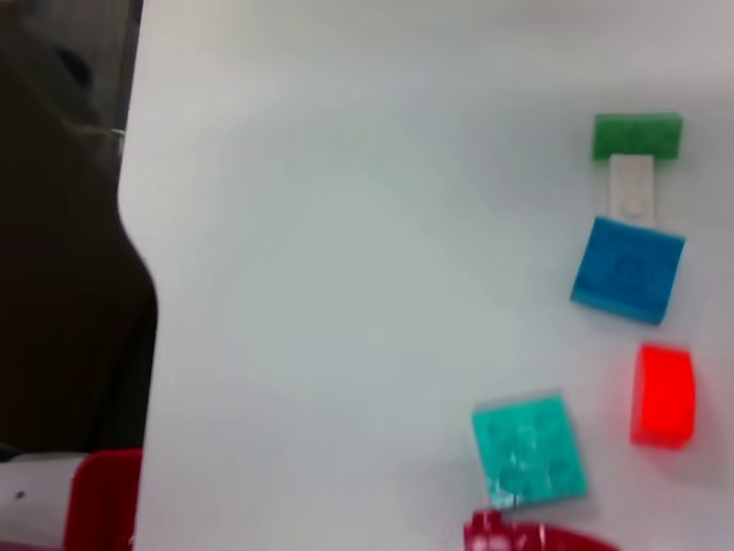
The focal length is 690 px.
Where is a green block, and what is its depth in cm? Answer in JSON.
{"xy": [643, 132], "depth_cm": 26.8}
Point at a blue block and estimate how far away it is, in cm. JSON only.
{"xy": [625, 278], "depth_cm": 24.6}
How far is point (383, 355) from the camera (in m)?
0.257
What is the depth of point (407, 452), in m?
0.241
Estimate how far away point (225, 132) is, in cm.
31.0
